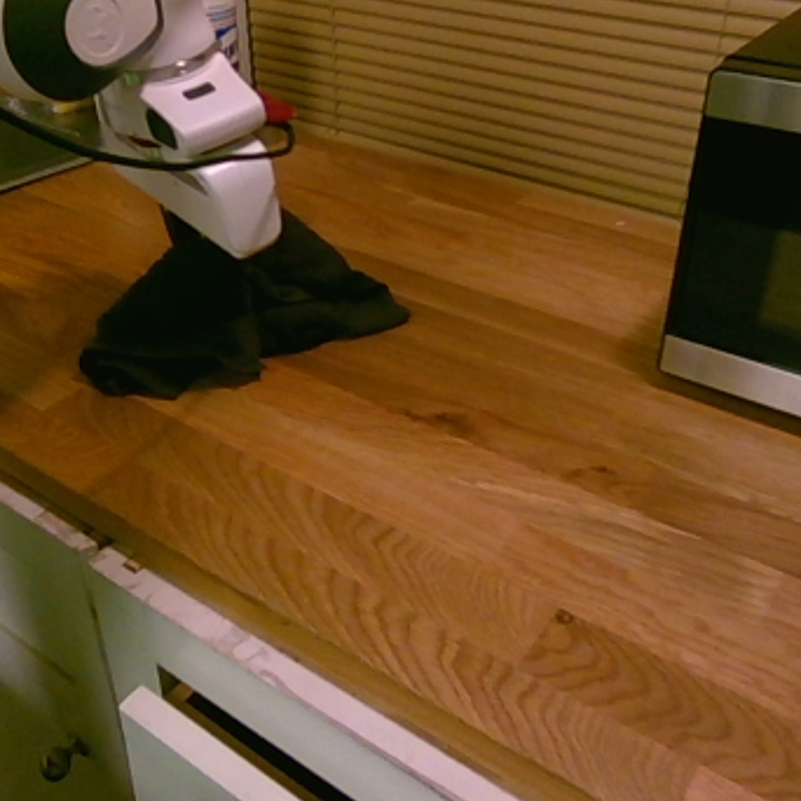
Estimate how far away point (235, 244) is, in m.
0.626
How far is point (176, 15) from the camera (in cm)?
59.0
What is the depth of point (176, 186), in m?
0.662
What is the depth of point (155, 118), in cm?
59.4
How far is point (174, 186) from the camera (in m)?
0.665
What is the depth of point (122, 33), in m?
0.529
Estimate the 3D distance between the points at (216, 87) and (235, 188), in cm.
6.7
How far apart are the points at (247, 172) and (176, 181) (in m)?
0.076
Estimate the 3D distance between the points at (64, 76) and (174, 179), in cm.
15.3
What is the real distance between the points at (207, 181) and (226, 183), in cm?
1.2
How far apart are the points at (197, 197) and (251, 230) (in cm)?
4.9
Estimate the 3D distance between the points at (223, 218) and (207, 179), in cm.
3.0
